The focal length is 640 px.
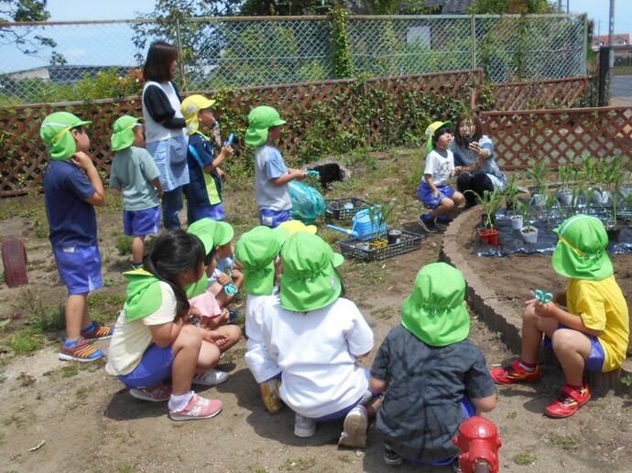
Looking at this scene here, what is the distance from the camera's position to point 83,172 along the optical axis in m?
4.21

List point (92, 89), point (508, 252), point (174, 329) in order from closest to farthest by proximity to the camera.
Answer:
point (174, 329)
point (508, 252)
point (92, 89)

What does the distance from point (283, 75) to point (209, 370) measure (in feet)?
24.5

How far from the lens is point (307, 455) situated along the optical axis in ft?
9.72

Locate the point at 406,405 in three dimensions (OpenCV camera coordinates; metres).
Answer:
(0.38, 0.71, 2.67)

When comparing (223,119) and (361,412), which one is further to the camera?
(223,119)

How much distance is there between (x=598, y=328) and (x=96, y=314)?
3534 mm

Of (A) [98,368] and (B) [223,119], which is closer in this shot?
(A) [98,368]

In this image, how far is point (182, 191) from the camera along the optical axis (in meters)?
5.41

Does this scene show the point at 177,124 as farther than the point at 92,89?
No

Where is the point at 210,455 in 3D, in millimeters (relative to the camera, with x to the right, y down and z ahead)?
(-501, 1036, 3020)

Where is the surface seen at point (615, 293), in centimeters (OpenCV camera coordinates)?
(147, 28, 312)

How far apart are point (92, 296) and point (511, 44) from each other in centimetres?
1001

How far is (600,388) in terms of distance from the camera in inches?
127

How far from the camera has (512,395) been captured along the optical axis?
10.9 feet

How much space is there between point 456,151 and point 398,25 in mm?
5778

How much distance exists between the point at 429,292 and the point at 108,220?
6.00 meters

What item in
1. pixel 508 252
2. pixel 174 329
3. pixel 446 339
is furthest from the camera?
pixel 508 252

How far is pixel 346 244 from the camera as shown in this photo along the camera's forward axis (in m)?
5.61

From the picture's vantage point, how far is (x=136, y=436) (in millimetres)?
3211

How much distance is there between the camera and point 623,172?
6355 millimetres

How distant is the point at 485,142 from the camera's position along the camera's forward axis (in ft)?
20.7

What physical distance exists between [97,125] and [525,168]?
5.88 m
